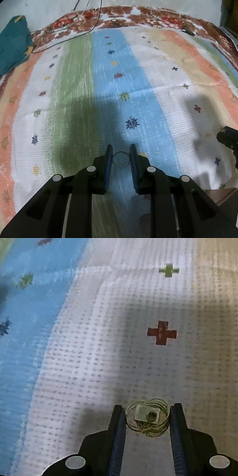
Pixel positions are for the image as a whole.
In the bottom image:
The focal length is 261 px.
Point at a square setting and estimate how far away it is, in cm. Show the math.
Pixel: (148, 417)
Edges: (134, 412), (159, 416)
Size in the image = √((159 − 134)² + (416 − 412)²) = 25 px
True size ≈ 1.2 cm
Depth = focal length × true size / size in the image = 261 × 1.2 / 25 = 12.5 cm
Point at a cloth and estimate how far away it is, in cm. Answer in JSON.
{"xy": [237, 266], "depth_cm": 20.3}
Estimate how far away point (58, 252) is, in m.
0.240
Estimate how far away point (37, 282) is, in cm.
22.3
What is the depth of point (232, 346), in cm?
16.9
